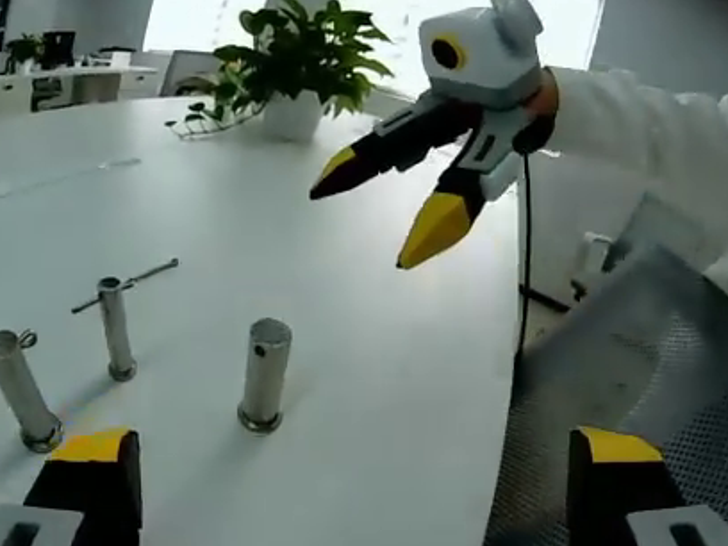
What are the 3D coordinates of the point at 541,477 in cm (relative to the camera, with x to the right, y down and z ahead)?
(11.9, 13.5, 20.4)

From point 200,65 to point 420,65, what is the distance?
1390 millimetres

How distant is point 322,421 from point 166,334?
120 millimetres

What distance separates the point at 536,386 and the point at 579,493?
0.753 feet

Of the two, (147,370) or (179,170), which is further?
(179,170)

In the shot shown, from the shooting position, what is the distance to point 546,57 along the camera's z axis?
1.901 meters

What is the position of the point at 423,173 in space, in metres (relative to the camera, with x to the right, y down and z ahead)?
(0.152, -0.250, 0.925)

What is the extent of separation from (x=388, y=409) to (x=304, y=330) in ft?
0.288

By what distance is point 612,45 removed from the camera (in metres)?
1.668

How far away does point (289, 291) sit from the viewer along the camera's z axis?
1.043 feet

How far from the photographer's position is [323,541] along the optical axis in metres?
0.145

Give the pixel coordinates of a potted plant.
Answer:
(297, 57)

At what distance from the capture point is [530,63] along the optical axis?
0.678 feet

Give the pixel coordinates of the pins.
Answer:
(22, 388)

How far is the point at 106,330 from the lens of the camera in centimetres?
16.8

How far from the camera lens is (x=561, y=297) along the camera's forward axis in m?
2.296

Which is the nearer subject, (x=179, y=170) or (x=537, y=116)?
(x=537, y=116)

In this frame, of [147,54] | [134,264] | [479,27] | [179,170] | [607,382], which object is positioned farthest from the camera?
[147,54]

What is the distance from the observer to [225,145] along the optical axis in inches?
26.99
